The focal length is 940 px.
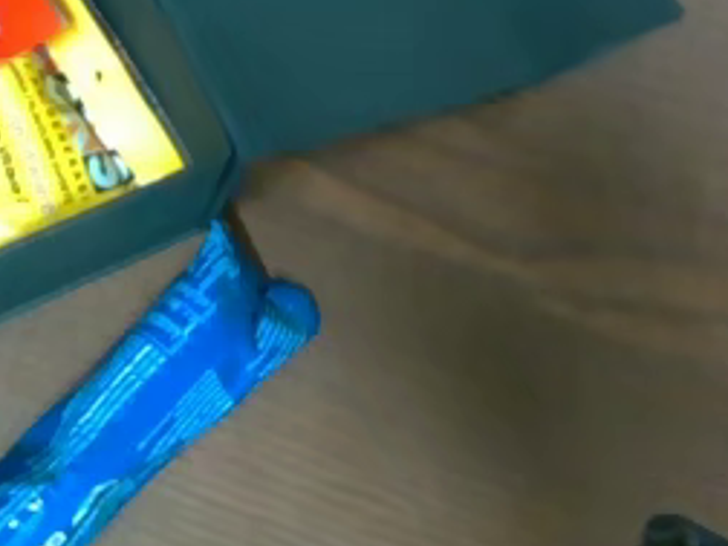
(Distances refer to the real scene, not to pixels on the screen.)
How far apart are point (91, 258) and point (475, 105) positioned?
18.2 cm

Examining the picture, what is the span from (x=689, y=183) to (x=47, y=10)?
0.911 feet

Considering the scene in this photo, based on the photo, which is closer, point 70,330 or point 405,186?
point 70,330

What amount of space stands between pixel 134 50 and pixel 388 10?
0.119 metres

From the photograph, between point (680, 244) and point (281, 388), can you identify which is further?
point (680, 244)

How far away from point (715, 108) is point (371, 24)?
158 millimetres

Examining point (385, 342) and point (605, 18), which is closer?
point (385, 342)

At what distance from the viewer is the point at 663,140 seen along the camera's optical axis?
1.431 feet

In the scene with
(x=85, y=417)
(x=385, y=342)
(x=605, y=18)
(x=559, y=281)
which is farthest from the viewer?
(x=605, y=18)

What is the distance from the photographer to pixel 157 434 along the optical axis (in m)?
0.299

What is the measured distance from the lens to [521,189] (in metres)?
0.411

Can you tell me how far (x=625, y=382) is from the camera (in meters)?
0.403

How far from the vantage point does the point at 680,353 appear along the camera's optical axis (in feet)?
1.354

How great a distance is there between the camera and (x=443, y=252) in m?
0.393

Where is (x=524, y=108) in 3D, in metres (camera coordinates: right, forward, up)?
(0.065, 0.421, 0.070)

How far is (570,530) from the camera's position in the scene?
38.1 cm

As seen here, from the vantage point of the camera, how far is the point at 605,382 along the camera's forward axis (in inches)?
15.75

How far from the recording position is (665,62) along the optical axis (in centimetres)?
44.6

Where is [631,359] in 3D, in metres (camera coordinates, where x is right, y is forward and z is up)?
(0.103, 0.406, -0.034)

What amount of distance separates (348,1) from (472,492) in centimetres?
20.4

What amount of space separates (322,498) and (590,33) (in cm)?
23.4

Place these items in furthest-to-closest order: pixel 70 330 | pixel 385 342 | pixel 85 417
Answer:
pixel 385 342
pixel 70 330
pixel 85 417

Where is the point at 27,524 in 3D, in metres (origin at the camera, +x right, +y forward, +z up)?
(-0.103, 0.276, -0.078)
